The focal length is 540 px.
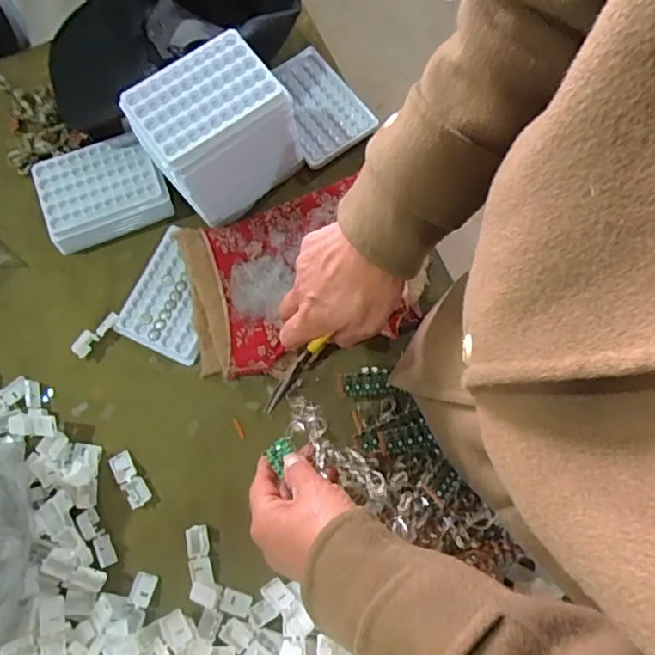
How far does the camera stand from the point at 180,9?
1.944 ft

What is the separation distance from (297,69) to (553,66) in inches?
15.37

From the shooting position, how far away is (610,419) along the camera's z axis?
19.4 centimetres

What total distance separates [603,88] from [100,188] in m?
0.513

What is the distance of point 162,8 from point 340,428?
484 millimetres

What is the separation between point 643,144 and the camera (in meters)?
0.167

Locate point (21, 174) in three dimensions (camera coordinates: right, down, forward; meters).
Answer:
(-0.342, -0.171, 0.604)

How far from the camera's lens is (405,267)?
14.27 inches

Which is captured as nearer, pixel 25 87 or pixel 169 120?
pixel 169 120

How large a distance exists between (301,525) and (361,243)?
0.186m

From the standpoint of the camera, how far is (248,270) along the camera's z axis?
55.1 centimetres

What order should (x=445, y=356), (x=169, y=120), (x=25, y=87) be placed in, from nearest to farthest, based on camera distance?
(x=445, y=356), (x=169, y=120), (x=25, y=87)

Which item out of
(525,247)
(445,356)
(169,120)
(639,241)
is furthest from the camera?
(169,120)

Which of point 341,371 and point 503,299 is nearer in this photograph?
point 503,299

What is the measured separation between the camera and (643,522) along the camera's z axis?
17.0 centimetres

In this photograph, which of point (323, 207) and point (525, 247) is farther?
point (323, 207)

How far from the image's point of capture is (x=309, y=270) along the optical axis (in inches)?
15.96

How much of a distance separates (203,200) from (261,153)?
73 mm

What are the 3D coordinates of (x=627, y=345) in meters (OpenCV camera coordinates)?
(0.096, 0.006, 0.173)

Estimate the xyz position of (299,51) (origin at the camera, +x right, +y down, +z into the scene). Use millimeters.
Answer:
(-32, -318, 624)

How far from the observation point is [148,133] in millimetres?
466

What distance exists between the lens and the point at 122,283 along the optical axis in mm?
581

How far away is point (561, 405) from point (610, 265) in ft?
0.189
